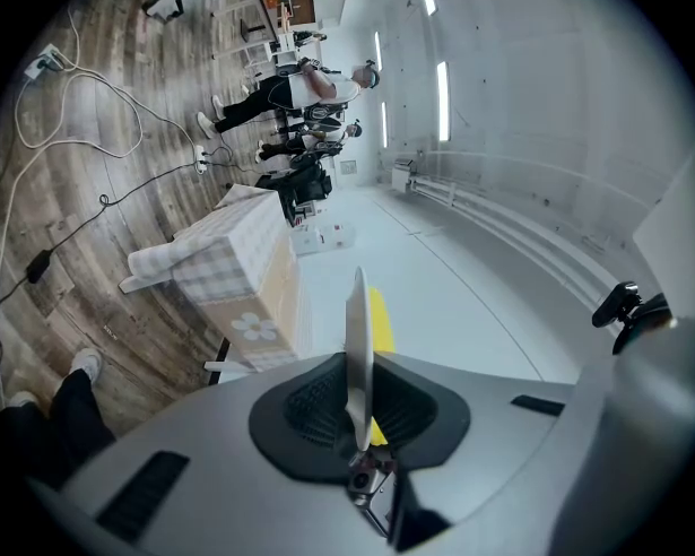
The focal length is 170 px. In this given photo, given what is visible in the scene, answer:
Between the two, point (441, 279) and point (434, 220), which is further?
point (434, 220)

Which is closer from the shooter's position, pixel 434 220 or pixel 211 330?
pixel 211 330

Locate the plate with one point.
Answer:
(356, 353)

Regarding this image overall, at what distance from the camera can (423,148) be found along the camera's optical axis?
9.898ft

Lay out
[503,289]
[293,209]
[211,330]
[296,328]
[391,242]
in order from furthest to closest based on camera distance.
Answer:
[293,209] > [391,242] > [503,289] > [211,330] > [296,328]

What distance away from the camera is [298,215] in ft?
8.660

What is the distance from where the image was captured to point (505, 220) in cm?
134.7

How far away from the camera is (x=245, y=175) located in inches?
73.05

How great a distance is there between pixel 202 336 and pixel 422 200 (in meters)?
4.300

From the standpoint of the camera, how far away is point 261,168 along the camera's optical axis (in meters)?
2.403

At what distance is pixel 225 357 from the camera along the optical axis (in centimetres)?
107.2

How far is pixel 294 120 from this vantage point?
3.303 metres

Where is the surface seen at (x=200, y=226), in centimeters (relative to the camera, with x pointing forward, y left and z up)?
(50.8, 55.7, 18.5)

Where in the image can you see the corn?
(380, 323)

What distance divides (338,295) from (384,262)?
2.119 feet

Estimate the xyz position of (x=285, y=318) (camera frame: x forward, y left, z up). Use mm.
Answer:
(697, 264, -173)

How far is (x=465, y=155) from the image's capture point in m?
2.164

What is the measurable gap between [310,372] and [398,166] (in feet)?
14.668

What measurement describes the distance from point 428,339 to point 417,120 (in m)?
4.486
